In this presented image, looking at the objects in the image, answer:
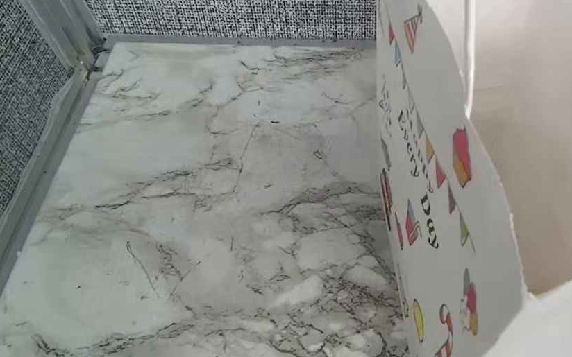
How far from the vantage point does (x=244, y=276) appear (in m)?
0.424

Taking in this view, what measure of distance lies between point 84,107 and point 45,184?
3.46 inches

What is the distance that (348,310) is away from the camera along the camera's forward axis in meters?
0.393

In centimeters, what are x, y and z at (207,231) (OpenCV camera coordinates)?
(-6.4, 4.4, 45.1)

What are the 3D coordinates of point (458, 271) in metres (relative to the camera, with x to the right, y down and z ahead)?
(0.072, 0.036, 0.185)

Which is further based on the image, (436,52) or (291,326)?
(291,326)

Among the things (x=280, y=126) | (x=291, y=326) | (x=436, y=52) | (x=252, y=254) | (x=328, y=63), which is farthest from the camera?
(x=328, y=63)

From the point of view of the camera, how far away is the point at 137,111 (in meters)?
0.537

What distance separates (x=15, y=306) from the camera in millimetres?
444

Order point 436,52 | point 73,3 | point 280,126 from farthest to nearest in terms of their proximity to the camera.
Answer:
point 73,3
point 280,126
point 436,52

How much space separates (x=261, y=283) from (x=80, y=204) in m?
0.191

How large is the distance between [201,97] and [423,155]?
14.41 inches

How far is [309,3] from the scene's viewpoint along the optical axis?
0.555 meters

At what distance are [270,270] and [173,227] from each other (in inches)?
3.90

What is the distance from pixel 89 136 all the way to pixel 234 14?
8.10 inches

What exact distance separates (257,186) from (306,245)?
7.7 cm

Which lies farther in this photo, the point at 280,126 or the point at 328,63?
the point at 328,63

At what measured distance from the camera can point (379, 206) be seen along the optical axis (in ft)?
1.429

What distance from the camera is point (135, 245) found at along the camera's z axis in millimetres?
455

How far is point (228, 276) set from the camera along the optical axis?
42.6cm

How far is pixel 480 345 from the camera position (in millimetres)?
171

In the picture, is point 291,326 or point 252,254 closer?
point 291,326

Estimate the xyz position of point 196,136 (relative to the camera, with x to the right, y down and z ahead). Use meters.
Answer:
(-0.085, -0.042, 0.509)
